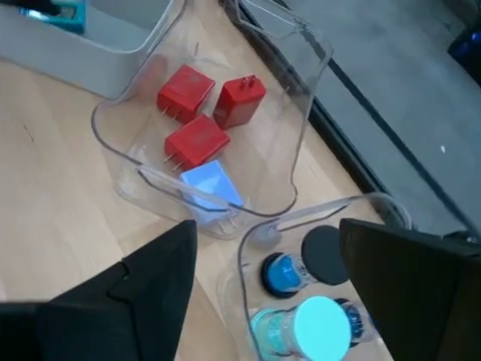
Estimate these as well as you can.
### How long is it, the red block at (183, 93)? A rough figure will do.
63 millimetres.

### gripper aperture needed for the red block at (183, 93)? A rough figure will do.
45 millimetres.

